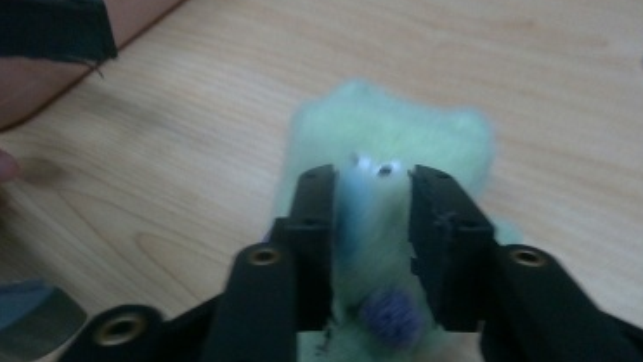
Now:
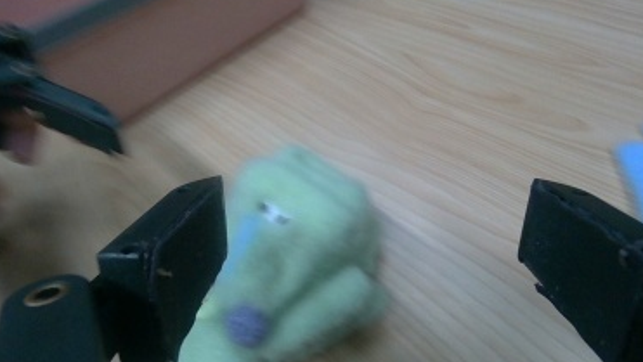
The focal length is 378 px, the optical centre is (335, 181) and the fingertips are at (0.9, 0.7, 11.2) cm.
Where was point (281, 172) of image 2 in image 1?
[361, 109]
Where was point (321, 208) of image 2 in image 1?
[441, 146]
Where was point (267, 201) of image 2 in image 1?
[360, 148]
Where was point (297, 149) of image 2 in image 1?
[360, 83]
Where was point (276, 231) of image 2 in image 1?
[387, 185]
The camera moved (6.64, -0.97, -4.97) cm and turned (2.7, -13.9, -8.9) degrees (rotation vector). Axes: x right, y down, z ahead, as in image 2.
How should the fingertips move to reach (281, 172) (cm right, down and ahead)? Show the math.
Match in image 1: (361, 109)
Lens distortion: small
Without the rotation = (361, 109) rotated by (-2.7, 13.9, 8.9) degrees = (466, 137)
Shift in x = 466 - 281 = 185 px
Pixels from centre = 466 - 335 = 131 px
Depth = (focal length * move right - pixels from centre * move ahead) / shift = (378 * 6.64 - 131 * (-4.97)) / 185 = (2509.92 - (-651.07)) / 185 = 3160.99 / 185 = 17.1 cm
Right of the camera = (x - centre x) * depth / focal length = (281 - 335) * 17.1 / 378 = -2.4 cm
Down from the camera = (y - centre y) * depth / focal length = (172 - 181) * 17.1 / 378 = -0.4 cm
Offset = (right, down, depth) - fingertips = (-2.4, -0.4, 17.1) - (0.9, 0.7, 11.2) = (-3.3, -1.1, 5.9) cm
Between the fingers? no
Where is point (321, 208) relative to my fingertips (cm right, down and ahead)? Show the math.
Match in image 1: (441, 146)
Lens distortion: small
Without the rotation = (441, 146) rotated by (-2.7, 13.9, 8.9) degrees = (552, 187)
Shift in x = 552 - 321 = 231 px
Pixels from centre = 552 - 335 = 217 px
Depth = (focal length * move right - pixels from centre * move ahead) / shift = (378 * 6.64 - 217 * (-4.97)) / 231 = (2509.92 - (-1078.49)) / 231 = 3588.41 / 231 = 15.5 cm
Right of the camera = (x - centre x) * depth / focal length = (321 - 335) * 15.5 / 378 = -0.6 cm
Down from the camera = (y - centre y) * depth / focal length = (208 - 181) * 15.5 / 378 = 1.1 cm
Offset = (right, down, depth) - fingertips = (-0.6, 1.1, 15.5) - (0.9, 0.7, 11.2) = (-1.5, 0.4, 4.3) cm
Between the fingers? no
